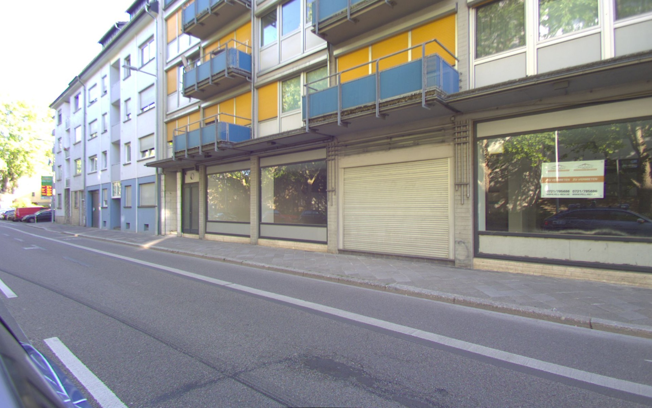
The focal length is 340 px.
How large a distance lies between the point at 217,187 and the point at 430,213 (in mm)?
10961

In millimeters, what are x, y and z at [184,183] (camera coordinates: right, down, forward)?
(-6908, -938, 17192)

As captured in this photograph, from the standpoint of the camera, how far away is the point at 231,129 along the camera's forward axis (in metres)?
12.6

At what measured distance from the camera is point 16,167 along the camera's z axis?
79187mm

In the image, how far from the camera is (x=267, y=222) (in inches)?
528

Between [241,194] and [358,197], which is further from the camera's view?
[241,194]

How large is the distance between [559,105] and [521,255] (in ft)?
10.0

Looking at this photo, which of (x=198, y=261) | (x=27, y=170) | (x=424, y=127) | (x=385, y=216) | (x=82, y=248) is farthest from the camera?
(x=27, y=170)

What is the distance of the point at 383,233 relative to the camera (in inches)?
371

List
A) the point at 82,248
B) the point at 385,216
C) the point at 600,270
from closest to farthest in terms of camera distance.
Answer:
1. the point at 600,270
2. the point at 385,216
3. the point at 82,248

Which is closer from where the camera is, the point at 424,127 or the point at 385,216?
the point at 424,127

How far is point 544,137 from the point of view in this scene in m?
7.55

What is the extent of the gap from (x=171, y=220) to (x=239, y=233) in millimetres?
6778

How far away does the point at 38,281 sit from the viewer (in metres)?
7.41

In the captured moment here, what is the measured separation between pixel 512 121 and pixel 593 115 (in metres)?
1.36

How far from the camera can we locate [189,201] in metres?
16.9

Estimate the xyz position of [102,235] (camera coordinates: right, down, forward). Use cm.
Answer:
(-1365, 197, 2116)

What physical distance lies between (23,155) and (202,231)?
81.6 meters

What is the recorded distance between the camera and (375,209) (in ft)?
31.6

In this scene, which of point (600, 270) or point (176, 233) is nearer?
point (600, 270)

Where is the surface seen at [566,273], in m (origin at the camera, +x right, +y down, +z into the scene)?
(4.85, 1.36, 6.68)

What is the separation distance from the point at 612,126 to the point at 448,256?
4.08 metres

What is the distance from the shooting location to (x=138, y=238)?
59.1ft
